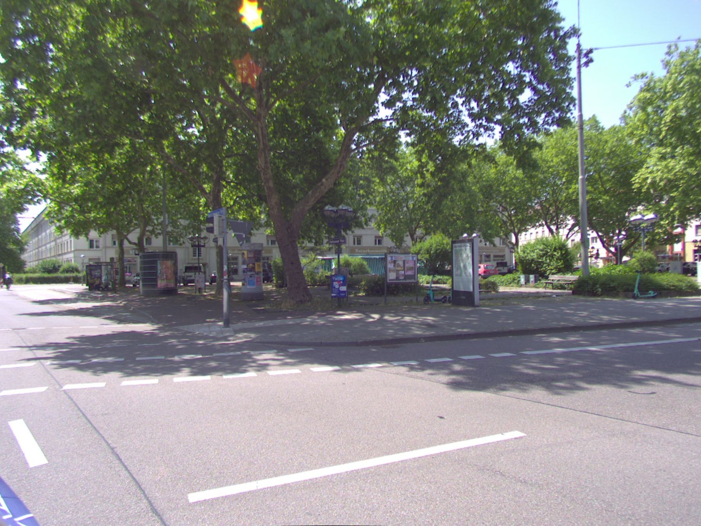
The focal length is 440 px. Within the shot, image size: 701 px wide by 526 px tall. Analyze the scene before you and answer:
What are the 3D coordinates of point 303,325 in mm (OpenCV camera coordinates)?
(-1316, 1694, 12182)

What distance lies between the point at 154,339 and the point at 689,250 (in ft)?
246

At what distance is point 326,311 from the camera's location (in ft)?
52.4

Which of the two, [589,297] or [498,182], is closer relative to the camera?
[589,297]

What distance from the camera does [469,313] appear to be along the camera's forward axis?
14025 millimetres

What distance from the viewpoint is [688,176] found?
39.8 m

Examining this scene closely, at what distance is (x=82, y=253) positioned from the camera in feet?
214

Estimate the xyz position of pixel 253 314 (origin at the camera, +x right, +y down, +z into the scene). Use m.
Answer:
(-3.60, 1.87, 16.13)

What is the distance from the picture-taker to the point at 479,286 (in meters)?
15.5

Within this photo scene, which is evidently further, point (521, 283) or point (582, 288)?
point (521, 283)

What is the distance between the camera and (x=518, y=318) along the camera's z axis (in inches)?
506

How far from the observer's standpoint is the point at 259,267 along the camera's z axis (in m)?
21.4

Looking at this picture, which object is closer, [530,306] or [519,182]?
[530,306]

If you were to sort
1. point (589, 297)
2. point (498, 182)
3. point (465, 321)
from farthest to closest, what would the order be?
1. point (498, 182)
2. point (589, 297)
3. point (465, 321)

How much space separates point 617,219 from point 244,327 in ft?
179

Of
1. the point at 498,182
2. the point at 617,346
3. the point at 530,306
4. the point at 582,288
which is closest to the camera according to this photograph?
the point at 617,346

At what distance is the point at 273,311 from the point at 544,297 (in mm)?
12657

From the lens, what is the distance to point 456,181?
75.2 feet

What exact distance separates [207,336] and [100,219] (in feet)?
87.0

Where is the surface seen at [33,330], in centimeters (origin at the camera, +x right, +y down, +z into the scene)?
(-919, 189, 1237)

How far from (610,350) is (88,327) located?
45.9 feet

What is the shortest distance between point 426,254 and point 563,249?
444 inches

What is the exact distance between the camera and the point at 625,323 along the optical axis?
39.7 feet
